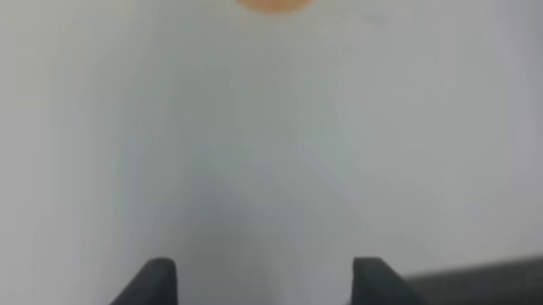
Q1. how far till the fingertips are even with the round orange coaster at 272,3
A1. Approximately 225 mm

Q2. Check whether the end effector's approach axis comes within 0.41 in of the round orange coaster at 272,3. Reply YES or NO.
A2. NO

